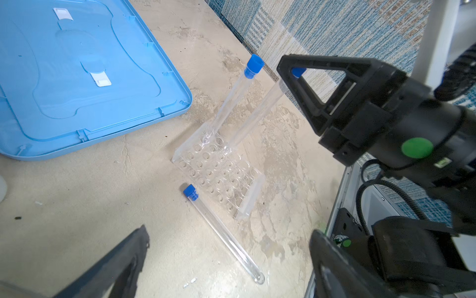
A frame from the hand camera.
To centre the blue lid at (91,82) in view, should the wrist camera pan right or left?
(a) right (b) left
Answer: (b) left
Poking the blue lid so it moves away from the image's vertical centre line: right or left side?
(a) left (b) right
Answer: (b) right
